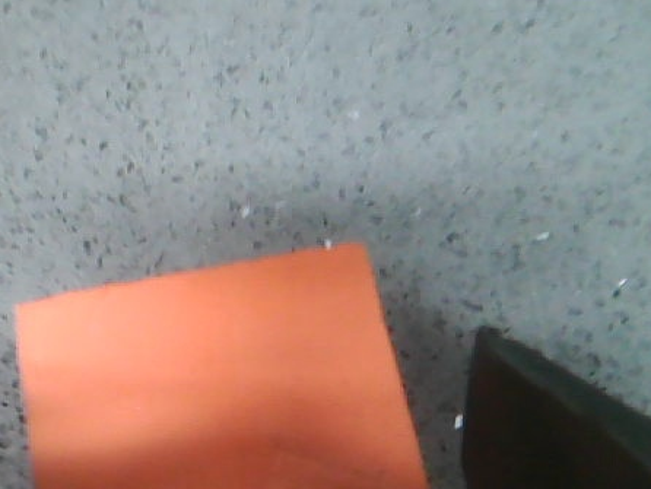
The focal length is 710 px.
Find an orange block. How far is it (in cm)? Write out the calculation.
Location: (226, 451)
Edges: (34, 463), (410, 424)
Size in the image = sqrt((410 - 34)**2 + (463 - 424)**2) = 378 px
Physical size ~ 5.7 cm
Distance = focal length * physical size / size in the image = 710 * 5.7 / 378 = 10.7 cm
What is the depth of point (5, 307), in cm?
17.8
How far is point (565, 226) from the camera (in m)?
0.189
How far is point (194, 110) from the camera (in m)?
0.199
